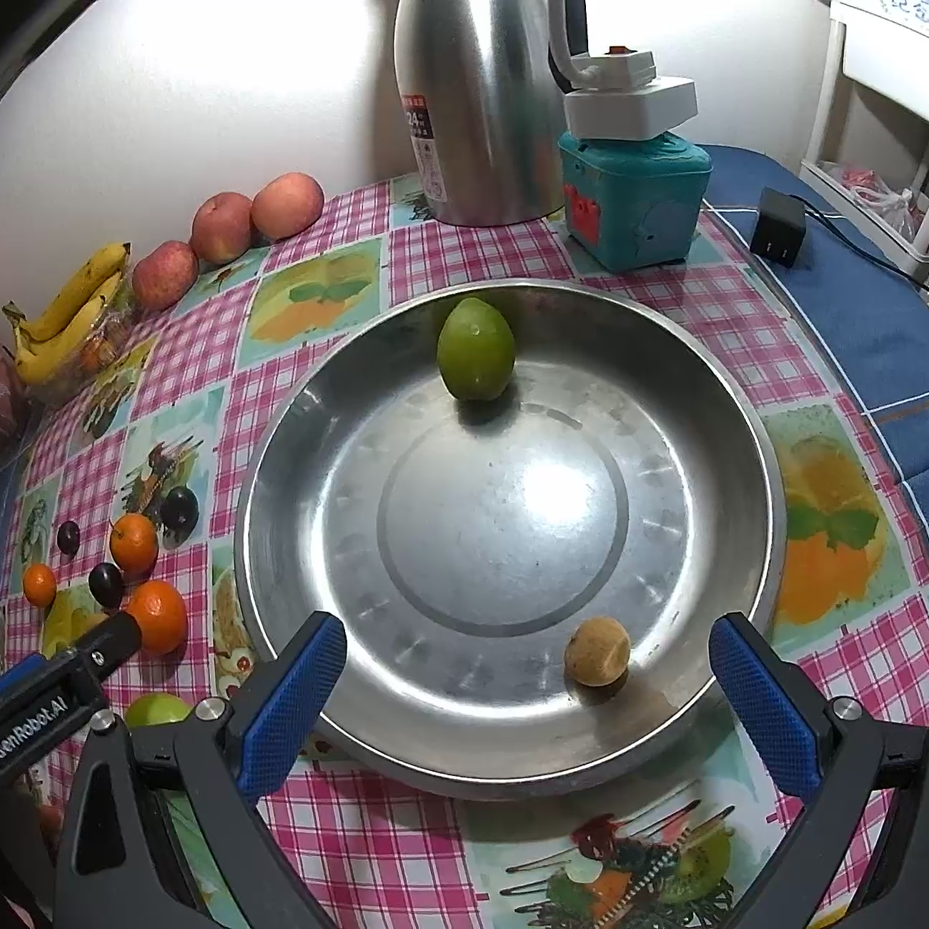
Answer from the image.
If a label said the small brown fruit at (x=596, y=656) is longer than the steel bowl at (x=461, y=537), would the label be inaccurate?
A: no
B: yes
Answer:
B: yes
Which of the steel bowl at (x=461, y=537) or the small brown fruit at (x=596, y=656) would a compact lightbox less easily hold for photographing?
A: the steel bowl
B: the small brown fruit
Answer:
A: the steel bowl
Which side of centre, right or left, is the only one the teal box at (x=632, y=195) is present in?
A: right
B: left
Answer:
A: right
